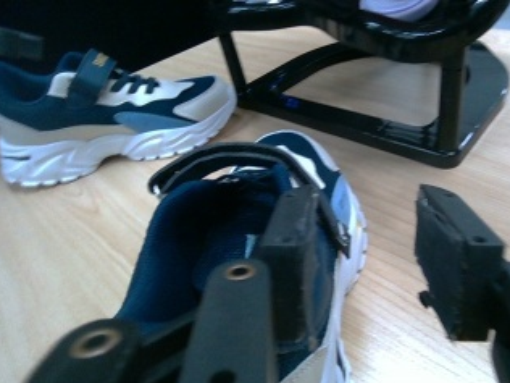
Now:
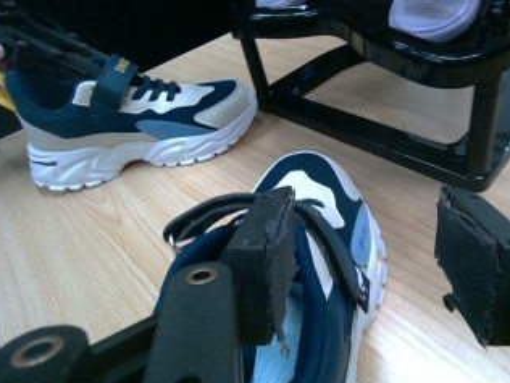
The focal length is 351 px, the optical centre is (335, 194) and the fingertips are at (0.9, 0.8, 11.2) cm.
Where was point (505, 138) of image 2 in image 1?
[473, 120]
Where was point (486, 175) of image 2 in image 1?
[457, 151]
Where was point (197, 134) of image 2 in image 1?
[177, 127]
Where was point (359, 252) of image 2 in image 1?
[339, 210]
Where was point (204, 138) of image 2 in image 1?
[184, 130]
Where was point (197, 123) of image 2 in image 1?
[177, 115]
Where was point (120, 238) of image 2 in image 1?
[98, 227]
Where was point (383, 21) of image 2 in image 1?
[354, 5]
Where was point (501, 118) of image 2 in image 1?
[468, 101]
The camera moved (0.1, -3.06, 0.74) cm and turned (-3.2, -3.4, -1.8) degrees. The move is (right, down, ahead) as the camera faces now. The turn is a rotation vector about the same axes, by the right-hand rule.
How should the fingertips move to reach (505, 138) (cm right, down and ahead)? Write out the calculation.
In image 1: (473, 120)
Lens distortion: small
With the camera's turn undone = (473, 120) rotated by (3.2, 3.4, 1.8) degrees = (502, 102)
Parallax in y = 102 − 138 = -36 px
Pixels from centre = 102 − 194 = -92 px
Depth = (focal length × move down − pixels from centre × move ahead) ÷ parallax = (351 × (-3.06) − (-92) × 0.74) ÷ (-36) = (-1074.06 − (-68.08)) ÷ (-36) = -1005.98 ÷ (-36) = 27.9 cm
Right of the camera ≈ 13.6 cm
Down from the camera ≈ -4.5 cm
From the fingertips = (right, down, depth) − fingertips = (13.6, -4.5, 27.9) − (0.9, 0.8, 11.2) = (12.7, -5.3, 16.7) cm
Would the fingertips close on that exact spot? no
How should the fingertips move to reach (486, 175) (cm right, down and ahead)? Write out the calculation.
In image 1: (457, 151)
Lens distortion: small
With the camera's turn undone = (457, 151) rotated by (3.2, 3.4, 1.8) degrees = (484, 134)
Parallax in y = 134 − 175 = -41 px
Pixels from centre = 134 − 194 = -60 px
Depth = (focal length × move down − pixels from centre × move ahead) ÷ parallax = (351 × (-3.06) − (-60) × 0.74) ÷ (-41) = (-1074.06 − (-44.4)) ÷ (-41) = -1029.66 ÷ (-41) = 25.1 cm
Right of the camera = (x − centre x) × depth ÷ focal length = (486 − 335) × 25.1 ÷ 351 = 10.8 cm
Down from the camera = (y − centre y) × depth ÷ focal length = (175 − 194) × 25.1 ÷ 351 = -1.4 cm
From the fingertips = (right, down, depth) − fingertips = (10.8, -1.4, 25.1) − (0.9, 0.8, 11.2) = (9.9, -2.2, 13.9) cm
Would the fingertips close on that exact spot? no
